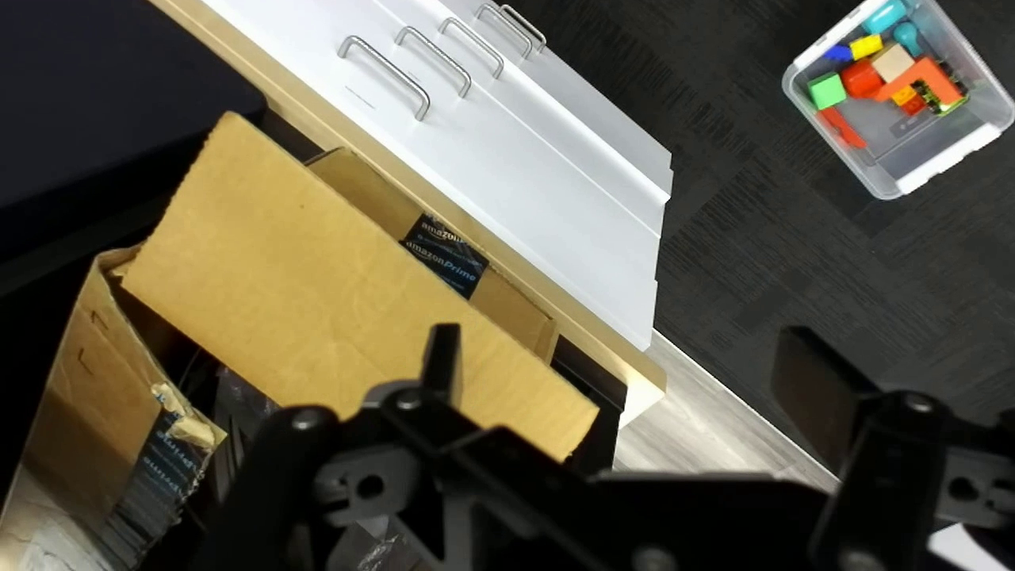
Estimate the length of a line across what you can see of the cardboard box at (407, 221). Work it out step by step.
Real size: about 23.4 cm
Edge pixels: (326, 154), (555, 345)
Size in the image = sqrt((555 - 326)^2 + (345 - 154)^2) = 298 px
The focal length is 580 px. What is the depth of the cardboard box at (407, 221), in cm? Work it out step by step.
Depth = focal length * real size / size in the image = 580 * 23.4 / 298 = 45.5 cm
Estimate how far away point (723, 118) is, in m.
1.253
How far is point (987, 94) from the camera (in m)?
1.007
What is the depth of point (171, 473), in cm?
32.3
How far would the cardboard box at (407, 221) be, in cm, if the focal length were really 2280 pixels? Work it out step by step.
Depth = focal length * real size / size in the image = 2280 * 23.4 / 298 = 179.0 cm
